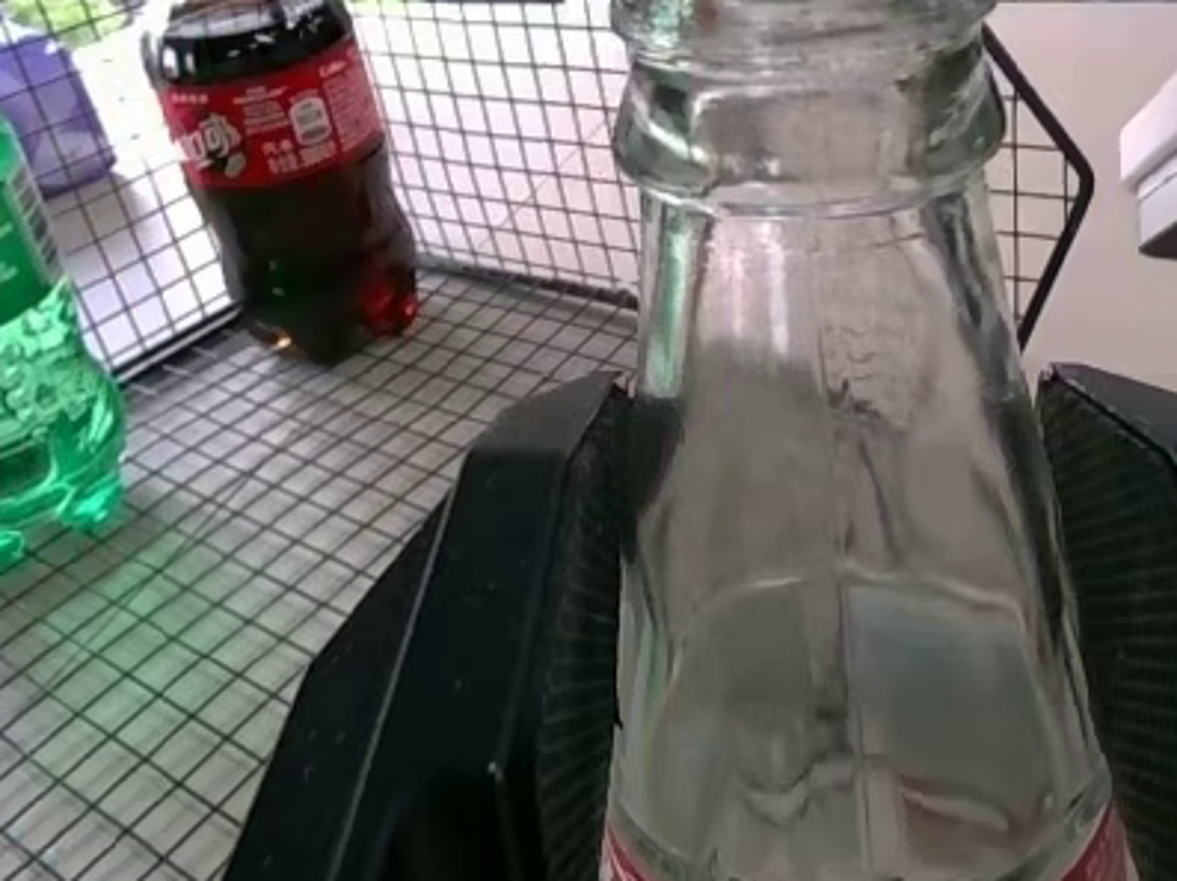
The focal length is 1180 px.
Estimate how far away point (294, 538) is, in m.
0.307
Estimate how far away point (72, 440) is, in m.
0.296
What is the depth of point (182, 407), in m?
0.365
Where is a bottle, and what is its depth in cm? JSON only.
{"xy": [861, 814], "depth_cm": 9.3}
